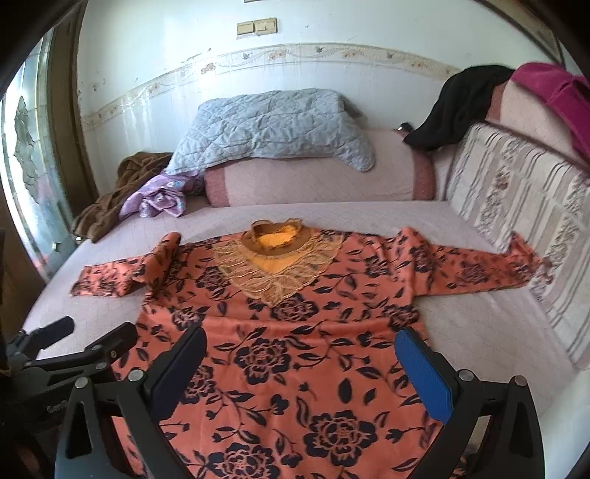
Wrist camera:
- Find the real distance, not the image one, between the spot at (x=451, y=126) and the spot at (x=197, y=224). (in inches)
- 33 inches
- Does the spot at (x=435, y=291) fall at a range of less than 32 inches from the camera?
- yep
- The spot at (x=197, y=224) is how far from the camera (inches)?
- 24 inches
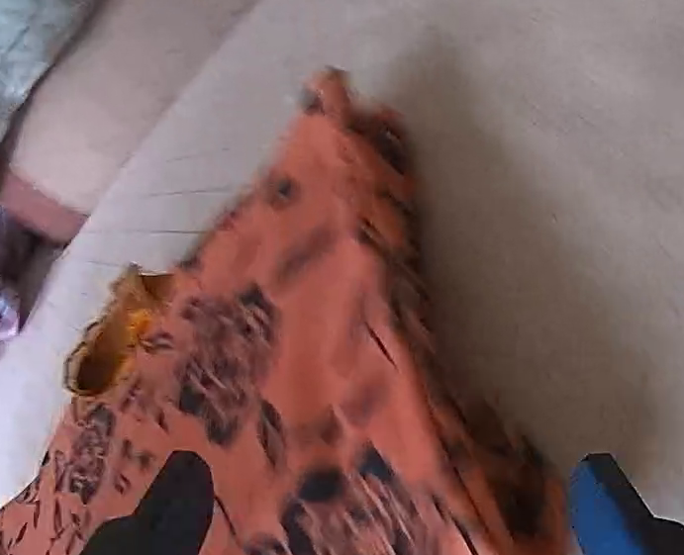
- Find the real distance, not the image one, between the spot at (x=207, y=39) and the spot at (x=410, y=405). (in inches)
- 23 inches
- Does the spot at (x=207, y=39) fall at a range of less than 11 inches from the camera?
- nope
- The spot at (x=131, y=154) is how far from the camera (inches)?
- 28 inches
